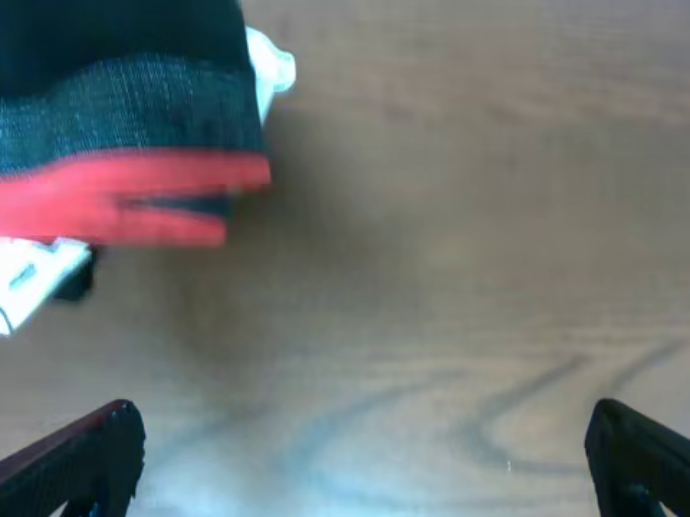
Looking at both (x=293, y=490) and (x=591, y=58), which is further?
(x=591, y=58)

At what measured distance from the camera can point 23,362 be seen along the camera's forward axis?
25.5cm

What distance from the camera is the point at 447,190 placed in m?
0.33

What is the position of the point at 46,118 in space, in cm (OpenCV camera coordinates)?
(-11.0, -5.2, 17.4)

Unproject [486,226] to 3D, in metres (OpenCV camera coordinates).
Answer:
(0.100, -0.023, 0.327)

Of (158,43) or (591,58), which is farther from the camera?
(591,58)

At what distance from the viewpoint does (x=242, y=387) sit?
27.3 cm

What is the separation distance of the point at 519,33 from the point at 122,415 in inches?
15.74

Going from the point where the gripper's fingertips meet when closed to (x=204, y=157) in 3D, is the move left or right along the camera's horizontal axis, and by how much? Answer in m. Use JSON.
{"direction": "left", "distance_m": 0.058}

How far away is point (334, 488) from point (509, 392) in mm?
127

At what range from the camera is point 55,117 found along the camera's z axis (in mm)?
173

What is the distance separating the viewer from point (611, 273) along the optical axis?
1.105 ft

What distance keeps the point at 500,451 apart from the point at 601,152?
0.789 ft

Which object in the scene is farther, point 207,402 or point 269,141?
point 269,141

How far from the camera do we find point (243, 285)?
28.7 centimetres

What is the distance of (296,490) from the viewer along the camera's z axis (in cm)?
26.5

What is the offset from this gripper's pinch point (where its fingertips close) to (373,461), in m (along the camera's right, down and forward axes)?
(0.015, 0.087, 0.181)

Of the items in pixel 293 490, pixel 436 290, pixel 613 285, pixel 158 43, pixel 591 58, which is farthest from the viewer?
pixel 591 58

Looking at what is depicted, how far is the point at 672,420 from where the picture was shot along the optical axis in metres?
0.32

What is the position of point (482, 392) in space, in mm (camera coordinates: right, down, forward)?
(89, 87, 298)

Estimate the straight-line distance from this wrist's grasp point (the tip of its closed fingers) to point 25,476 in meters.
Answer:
0.06

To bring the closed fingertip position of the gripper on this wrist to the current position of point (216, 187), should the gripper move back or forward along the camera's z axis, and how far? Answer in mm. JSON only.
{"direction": "forward", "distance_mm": 108}

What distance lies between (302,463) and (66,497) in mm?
213

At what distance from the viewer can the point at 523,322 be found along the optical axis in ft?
1.03

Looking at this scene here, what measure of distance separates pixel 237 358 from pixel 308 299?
0.05 meters

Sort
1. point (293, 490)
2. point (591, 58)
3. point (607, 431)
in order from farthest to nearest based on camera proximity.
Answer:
point (591, 58), point (293, 490), point (607, 431)
